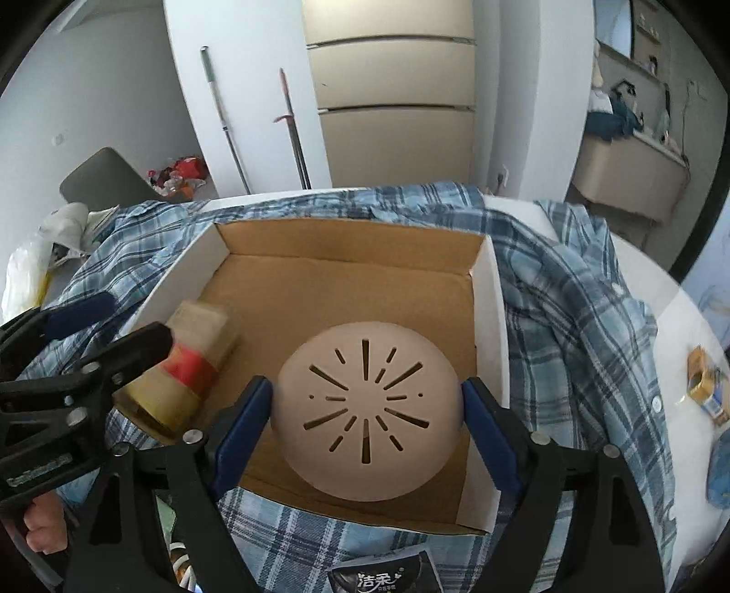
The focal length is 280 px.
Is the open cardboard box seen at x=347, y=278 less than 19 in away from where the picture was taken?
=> Yes.
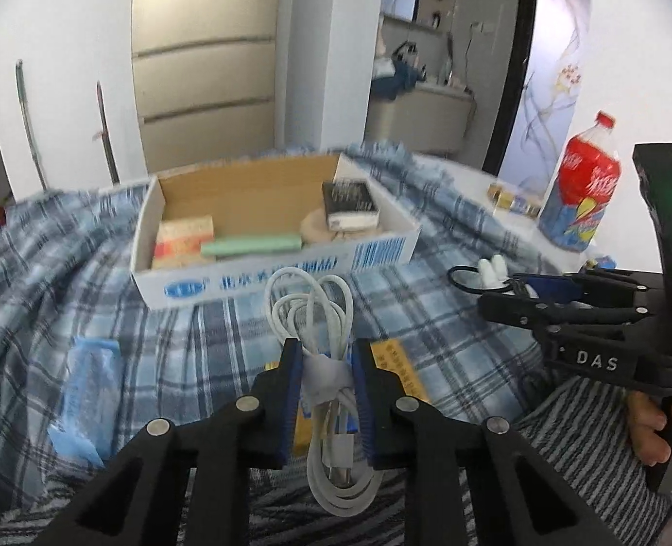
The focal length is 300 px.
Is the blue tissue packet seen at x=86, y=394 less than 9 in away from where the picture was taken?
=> Yes.
